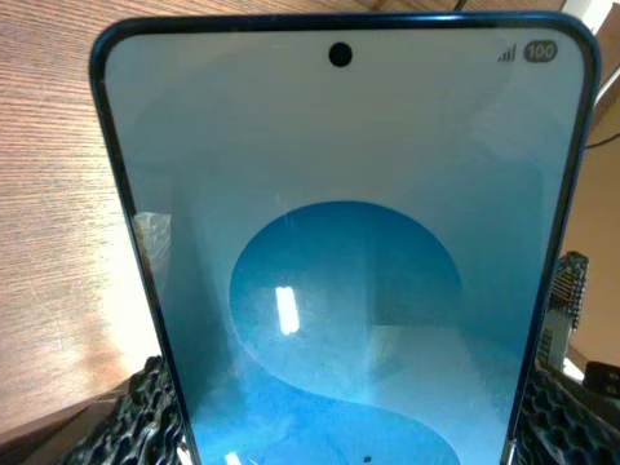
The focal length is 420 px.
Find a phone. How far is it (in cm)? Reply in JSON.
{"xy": [344, 147], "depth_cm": 6.9}
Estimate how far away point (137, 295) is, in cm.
26.6
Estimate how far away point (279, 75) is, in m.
0.07
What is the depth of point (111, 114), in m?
0.07
